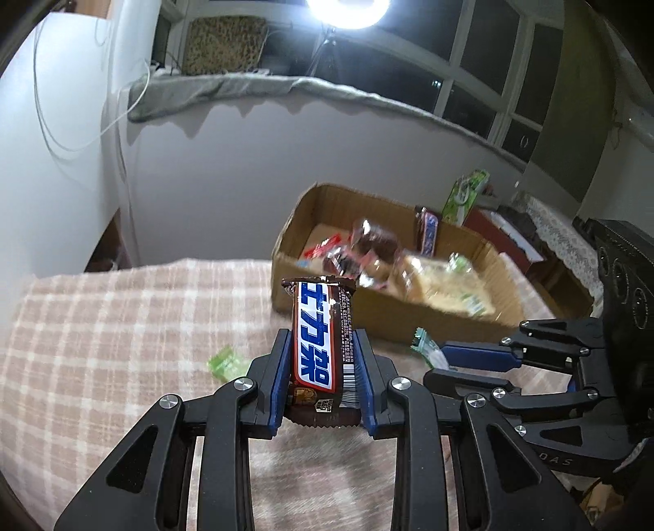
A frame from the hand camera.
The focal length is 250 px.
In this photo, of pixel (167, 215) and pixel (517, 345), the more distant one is pixel (167, 215).
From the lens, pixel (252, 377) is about 3.4 in away.
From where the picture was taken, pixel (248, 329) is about 8.2 in away.
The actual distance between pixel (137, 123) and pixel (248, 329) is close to 22.7 in.
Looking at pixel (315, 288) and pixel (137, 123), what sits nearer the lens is pixel (315, 288).
